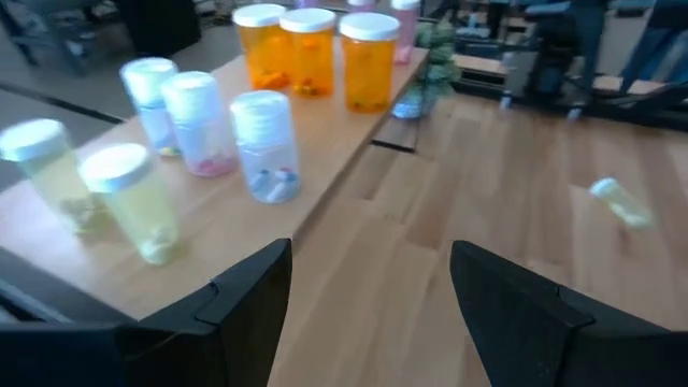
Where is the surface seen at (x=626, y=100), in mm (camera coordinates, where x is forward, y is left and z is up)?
(548, -446, 153)

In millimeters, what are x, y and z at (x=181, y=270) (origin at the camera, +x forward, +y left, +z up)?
(183, 87, -39)

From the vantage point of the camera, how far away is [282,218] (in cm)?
21.0

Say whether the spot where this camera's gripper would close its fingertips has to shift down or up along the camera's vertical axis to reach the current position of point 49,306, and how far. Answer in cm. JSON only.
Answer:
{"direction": "down", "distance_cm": 2.3}

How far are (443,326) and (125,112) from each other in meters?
2.547

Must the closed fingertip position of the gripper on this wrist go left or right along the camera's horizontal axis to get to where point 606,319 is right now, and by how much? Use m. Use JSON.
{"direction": "right", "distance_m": 0.036}

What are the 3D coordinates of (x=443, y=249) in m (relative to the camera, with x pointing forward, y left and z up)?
(0.374, -0.104, -0.057)

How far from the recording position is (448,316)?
1.041 feet

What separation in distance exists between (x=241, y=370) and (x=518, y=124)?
0.596 meters

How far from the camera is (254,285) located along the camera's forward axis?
73mm

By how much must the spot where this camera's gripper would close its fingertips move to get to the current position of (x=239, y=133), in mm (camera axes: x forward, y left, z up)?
(74, 67, 52)

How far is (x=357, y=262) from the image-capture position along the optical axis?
14.32 inches

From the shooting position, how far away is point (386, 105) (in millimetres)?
309

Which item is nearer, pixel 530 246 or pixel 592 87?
pixel 530 246

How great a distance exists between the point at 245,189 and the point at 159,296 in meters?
0.083

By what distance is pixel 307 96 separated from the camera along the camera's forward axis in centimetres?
32.4

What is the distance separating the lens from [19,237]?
202 millimetres

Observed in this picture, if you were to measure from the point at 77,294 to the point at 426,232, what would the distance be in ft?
1.060

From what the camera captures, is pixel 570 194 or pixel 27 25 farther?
pixel 27 25

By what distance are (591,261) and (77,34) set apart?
375.1cm

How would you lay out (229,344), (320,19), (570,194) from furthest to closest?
(570,194), (320,19), (229,344)

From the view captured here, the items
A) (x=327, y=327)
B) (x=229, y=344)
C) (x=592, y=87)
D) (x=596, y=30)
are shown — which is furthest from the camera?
(x=592, y=87)

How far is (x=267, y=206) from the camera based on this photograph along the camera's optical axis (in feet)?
0.713

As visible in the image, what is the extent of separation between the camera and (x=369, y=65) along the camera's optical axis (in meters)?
0.273

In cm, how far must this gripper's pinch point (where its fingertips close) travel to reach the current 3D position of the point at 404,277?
25.1

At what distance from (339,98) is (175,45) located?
3.362 metres

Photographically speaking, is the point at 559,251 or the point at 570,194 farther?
the point at 570,194
